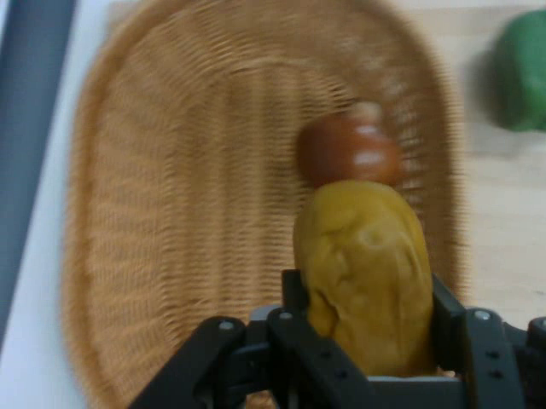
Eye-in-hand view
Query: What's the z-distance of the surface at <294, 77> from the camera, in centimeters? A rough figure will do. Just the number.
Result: 42
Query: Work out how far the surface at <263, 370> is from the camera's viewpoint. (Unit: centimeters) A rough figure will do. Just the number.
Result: 13
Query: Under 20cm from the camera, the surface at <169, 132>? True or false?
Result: false
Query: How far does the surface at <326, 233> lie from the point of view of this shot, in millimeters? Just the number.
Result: 154
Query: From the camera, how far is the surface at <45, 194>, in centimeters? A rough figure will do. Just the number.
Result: 43
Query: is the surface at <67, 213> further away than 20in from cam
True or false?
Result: false
